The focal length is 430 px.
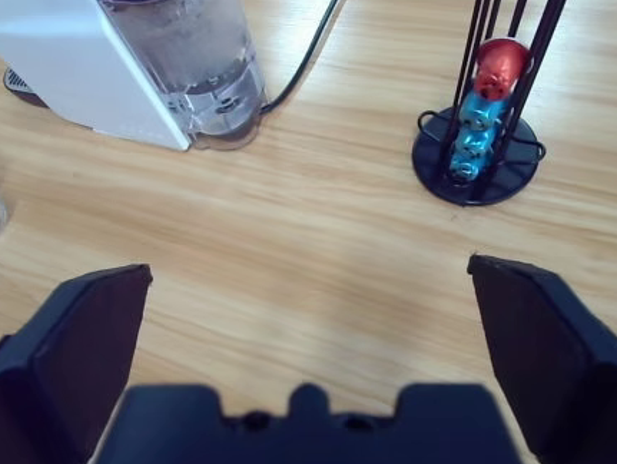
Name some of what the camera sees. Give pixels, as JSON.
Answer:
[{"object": "clear water tank", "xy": [189, 53]}]

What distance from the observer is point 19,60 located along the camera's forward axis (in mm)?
429

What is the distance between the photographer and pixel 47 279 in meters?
0.424

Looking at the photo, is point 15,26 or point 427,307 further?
point 15,26

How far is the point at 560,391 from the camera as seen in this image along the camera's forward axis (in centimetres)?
7.6

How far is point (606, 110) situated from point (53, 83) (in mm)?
532

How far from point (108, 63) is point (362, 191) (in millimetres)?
244

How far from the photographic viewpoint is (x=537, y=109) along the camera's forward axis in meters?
0.422

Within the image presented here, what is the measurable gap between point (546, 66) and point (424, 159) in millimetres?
163

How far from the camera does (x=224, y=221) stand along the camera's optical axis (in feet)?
1.388

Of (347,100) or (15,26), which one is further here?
(347,100)

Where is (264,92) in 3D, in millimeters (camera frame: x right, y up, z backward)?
(-45, 141, -458)

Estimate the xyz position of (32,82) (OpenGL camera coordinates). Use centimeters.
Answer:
(-28.3, 15.2, -45.9)

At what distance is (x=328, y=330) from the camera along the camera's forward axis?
357 millimetres

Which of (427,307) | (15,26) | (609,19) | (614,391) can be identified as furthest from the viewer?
(609,19)

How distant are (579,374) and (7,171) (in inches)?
23.08

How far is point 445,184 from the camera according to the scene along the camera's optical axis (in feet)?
1.282

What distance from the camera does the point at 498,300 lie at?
106 millimetres
